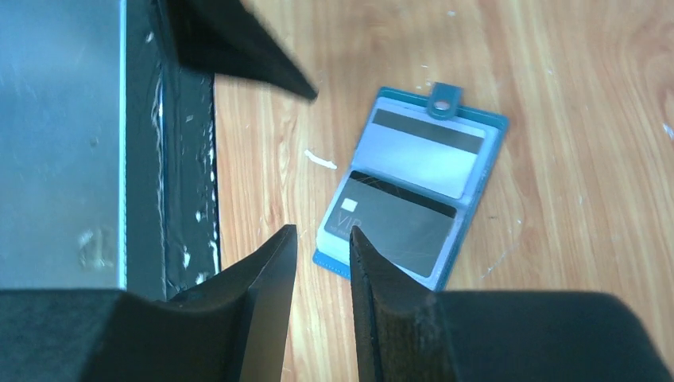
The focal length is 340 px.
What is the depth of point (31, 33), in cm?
47.1
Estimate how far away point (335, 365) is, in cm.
27.5
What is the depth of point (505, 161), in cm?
25.1
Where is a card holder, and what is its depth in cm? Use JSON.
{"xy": [412, 183], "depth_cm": 26.1}
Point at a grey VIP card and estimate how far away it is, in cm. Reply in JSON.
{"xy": [403, 220], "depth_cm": 25.0}
